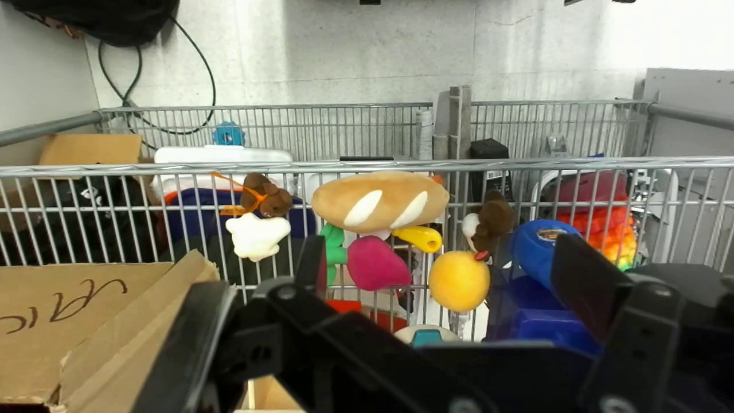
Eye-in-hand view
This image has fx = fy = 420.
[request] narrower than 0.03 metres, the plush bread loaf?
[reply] No
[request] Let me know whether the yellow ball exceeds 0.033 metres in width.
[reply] Yes
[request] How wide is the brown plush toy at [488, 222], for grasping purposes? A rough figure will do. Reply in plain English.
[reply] The estimated width of the brown plush toy at [488, 222] is 0.04 metres.
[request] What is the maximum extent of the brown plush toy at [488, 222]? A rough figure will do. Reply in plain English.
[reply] The longest measurement of the brown plush toy at [488, 222] is around 0.06 metres.
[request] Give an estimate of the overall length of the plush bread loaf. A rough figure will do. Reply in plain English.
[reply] From one end to the other, the plush bread loaf is roughly 0.14 metres.
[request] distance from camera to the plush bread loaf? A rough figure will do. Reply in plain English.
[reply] The z-distance from the camera to the plush bread loaf is 0.41 metres.
